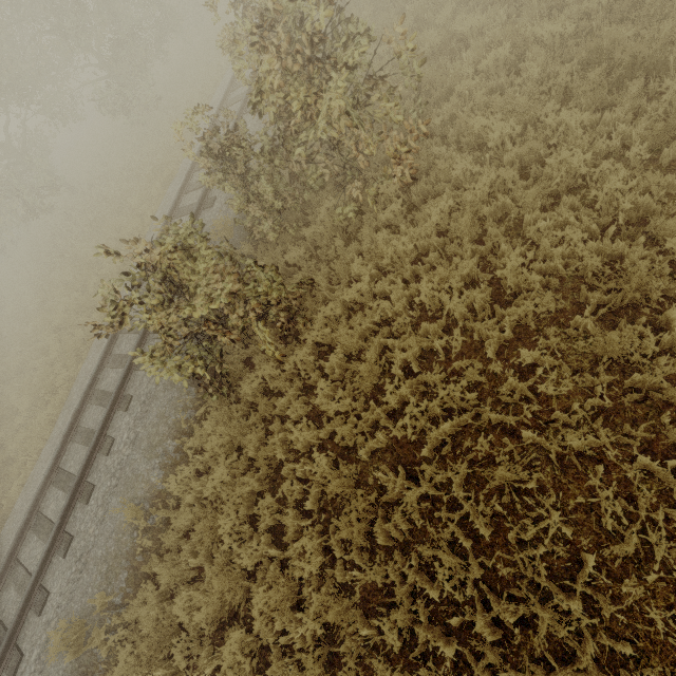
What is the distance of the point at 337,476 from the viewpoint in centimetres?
552

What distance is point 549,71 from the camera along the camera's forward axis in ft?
21.0

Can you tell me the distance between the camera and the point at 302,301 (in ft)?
22.8

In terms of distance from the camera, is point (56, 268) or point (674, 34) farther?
point (56, 268)

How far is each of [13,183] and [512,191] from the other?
22595 mm

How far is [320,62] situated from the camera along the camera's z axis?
19.3ft

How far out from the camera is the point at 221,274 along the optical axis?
599cm

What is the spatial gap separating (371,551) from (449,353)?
10.6 ft

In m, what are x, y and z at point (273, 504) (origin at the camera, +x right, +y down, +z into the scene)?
(-1.13, 2.89, 5.86)

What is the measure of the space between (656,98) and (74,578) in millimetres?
13864

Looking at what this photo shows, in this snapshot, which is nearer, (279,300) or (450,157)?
(279,300)

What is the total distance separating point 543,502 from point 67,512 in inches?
372

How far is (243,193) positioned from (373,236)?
3153 mm

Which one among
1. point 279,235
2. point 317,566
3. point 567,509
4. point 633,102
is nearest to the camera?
point 567,509

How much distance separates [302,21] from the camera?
6.18 m

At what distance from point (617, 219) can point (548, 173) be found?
136 centimetres

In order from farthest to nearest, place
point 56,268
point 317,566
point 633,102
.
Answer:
point 56,268 → point 633,102 → point 317,566

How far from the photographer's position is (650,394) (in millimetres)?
4020

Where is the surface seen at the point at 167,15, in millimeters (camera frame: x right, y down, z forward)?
(-8666, -16394, 17172)

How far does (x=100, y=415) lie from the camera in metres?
8.70

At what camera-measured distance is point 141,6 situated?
52.5 feet

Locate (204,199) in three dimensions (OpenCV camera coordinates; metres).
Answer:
(-4.15, -4.31, 10.50)
